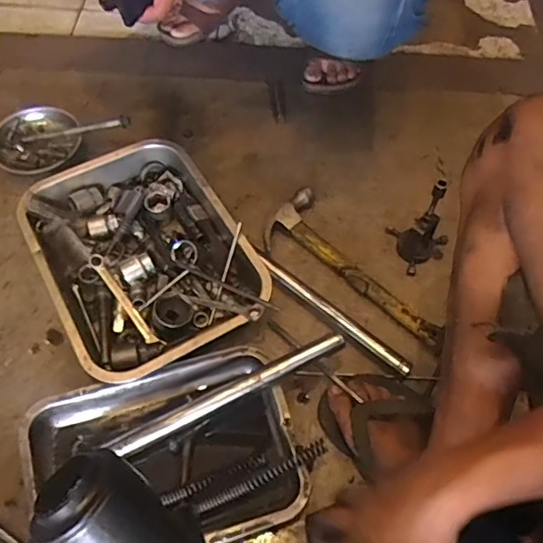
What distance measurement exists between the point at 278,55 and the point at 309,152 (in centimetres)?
28.2

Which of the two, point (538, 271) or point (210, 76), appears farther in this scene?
point (210, 76)

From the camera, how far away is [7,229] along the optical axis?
86.3 cm

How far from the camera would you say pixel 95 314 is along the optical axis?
757mm

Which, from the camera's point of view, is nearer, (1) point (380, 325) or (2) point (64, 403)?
(2) point (64, 403)

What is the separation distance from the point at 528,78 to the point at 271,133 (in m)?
0.599

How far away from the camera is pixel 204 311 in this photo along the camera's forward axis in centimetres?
76.6

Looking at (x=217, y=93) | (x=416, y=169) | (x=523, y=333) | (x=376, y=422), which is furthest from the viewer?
(x=217, y=93)

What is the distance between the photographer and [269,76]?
3.534ft

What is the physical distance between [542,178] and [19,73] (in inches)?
41.39

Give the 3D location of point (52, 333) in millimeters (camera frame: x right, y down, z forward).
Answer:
(-316, 90, 773)

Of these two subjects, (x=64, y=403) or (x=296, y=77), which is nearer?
(x=64, y=403)

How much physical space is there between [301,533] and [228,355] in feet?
0.757

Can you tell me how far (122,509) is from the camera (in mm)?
221

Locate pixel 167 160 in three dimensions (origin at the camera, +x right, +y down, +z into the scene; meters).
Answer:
(-0.172, -0.183, 0.885)

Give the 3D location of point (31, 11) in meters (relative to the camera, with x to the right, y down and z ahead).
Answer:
(-0.564, -0.609, 1.259)

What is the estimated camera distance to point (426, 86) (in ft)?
3.538

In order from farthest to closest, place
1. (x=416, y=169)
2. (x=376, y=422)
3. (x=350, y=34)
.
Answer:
(x=416, y=169) > (x=350, y=34) > (x=376, y=422)

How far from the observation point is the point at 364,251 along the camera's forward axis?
2.774 feet

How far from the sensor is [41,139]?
3.077ft

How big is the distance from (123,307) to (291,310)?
239 mm

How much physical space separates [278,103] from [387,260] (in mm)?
405

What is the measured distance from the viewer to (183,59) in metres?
1.112
